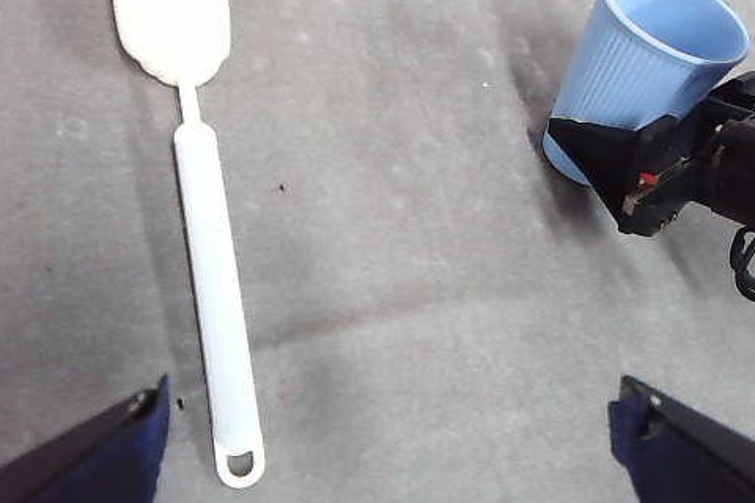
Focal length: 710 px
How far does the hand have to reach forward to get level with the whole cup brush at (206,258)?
177 millimeters

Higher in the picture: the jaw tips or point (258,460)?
The jaw tips

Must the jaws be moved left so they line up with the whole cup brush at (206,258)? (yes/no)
Yes

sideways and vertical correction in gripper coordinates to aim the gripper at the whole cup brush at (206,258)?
82 millimeters to the left / 37 millimeters down

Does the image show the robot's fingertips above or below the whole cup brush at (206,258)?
Below

